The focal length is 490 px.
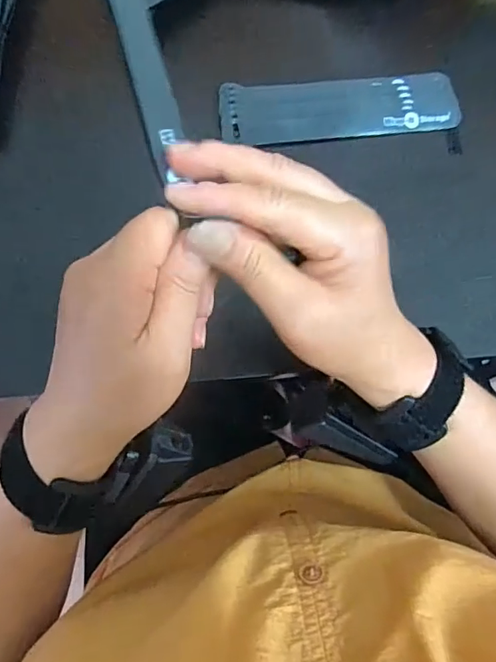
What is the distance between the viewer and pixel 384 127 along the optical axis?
41.3 cm

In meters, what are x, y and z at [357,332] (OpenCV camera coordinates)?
(0.051, 0.001, 0.232)

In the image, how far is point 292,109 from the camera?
42.1 centimetres

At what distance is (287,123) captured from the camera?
0.416 m

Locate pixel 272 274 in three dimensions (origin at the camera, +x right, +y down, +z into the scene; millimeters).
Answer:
(11, -26, 221)

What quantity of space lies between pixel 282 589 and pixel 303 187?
199mm

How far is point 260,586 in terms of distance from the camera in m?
0.253

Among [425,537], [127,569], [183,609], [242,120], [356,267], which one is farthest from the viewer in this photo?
[242,120]

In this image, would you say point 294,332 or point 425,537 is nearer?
point 294,332

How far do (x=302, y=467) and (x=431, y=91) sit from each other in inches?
13.19

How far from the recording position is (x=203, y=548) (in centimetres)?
31.3

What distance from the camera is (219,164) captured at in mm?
223

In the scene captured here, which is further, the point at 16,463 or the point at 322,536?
the point at 322,536

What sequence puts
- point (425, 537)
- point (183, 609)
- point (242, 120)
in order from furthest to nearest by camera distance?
point (242, 120), point (425, 537), point (183, 609)

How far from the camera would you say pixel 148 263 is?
21.9 cm

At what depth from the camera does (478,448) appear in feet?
0.912

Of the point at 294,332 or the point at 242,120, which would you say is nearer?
the point at 294,332

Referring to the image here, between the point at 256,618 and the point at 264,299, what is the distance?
0.152 m

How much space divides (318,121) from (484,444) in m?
0.289

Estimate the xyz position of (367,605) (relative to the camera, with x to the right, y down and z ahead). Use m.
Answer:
(0.058, 0.133, 0.242)

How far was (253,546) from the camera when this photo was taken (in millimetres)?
279

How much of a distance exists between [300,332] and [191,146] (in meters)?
0.098

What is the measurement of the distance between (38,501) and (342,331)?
17.0cm
